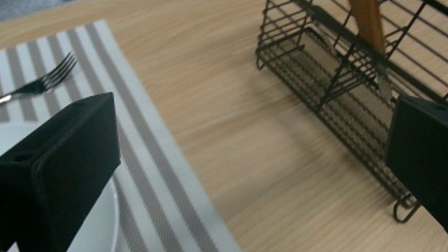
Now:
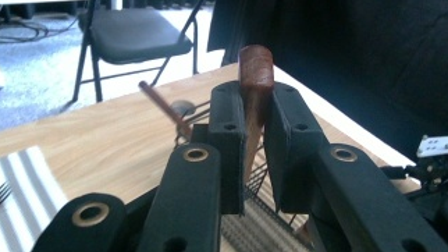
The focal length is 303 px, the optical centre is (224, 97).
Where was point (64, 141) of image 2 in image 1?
[132, 15]
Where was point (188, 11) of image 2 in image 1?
out of view
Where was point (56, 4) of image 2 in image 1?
out of view
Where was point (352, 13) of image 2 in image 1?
out of view
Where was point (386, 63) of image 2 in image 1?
out of view
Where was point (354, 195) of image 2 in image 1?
on the gripper
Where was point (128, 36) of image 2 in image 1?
out of view
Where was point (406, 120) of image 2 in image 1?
out of view
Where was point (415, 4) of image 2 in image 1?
out of view
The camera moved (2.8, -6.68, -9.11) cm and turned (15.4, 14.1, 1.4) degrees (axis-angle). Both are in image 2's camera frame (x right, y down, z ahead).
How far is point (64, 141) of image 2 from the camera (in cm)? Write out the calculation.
In image 1: (132, 15)
Lens distortion: small
With the camera's turn undone = (132, 15) rotated by (-15.4, -14.1, -1.4) degrees = (46, 98)
Shift in y = 98 - 141 = -43 px
Pixels from centre = 98 - 97 = 1 px
Depth = (focal length * move down - pixels from centre * move ahead) / shift = (303 * (-6.68) - 1 * (-9.11)) / (-43) = (-2024.04 - (-9.11)) / (-43) = -2014.93 / (-43) = 46.9 cm
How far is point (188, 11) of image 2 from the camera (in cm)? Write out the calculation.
In image 1: out of view, so can't triangulate
Estimated depth: about 255.7 cm
